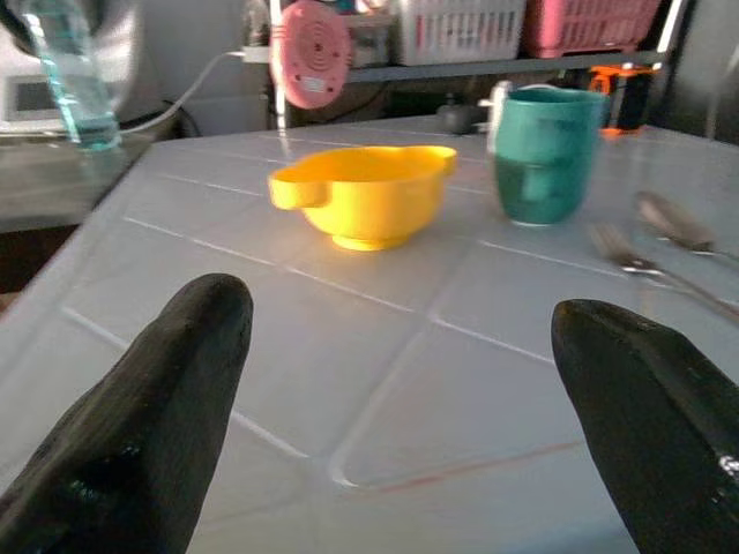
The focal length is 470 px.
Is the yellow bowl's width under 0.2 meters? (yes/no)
Yes.

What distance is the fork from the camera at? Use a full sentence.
From the lens, the fork is about 0.331 meters away.

